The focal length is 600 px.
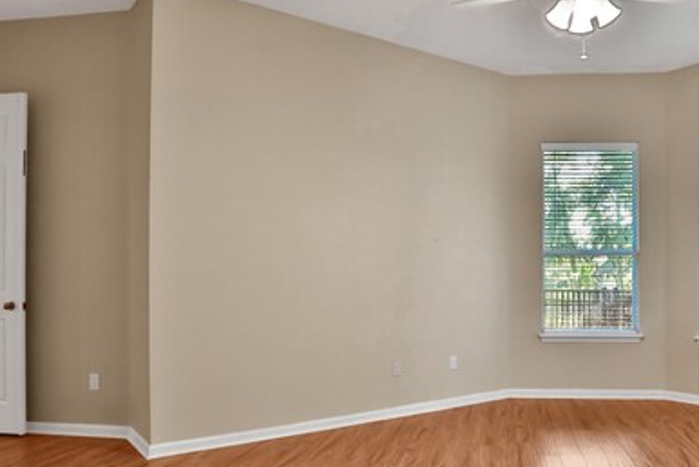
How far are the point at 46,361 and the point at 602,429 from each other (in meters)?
4.10

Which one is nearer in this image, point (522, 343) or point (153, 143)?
point (153, 143)

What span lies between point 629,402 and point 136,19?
4988 mm

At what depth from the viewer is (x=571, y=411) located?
15.6 feet

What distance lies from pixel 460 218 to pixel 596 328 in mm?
1650

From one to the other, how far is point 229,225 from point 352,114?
134 cm

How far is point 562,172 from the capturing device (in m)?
5.46

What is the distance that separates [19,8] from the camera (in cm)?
452

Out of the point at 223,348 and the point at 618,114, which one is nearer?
the point at 223,348

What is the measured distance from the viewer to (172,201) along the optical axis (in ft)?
13.2

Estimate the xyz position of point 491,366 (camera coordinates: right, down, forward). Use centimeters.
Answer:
(130, 122, 529)

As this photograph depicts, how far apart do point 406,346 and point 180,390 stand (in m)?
1.82

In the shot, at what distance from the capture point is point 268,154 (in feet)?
14.4

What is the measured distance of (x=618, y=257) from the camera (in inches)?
209

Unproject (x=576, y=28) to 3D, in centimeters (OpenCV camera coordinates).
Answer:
(126, -113, 328)

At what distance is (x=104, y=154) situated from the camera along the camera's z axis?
4.53 m

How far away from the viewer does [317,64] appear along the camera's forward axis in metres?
4.63

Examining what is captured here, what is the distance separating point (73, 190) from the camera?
4571mm

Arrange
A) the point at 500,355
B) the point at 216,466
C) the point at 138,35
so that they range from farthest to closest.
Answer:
1. the point at 500,355
2. the point at 138,35
3. the point at 216,466

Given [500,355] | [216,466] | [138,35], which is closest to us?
[216,466]

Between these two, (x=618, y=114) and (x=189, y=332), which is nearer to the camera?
(x=189, y=332)

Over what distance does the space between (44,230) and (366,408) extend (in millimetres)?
2718

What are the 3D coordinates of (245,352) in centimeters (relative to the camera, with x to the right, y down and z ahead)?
(-71, 83, 417)
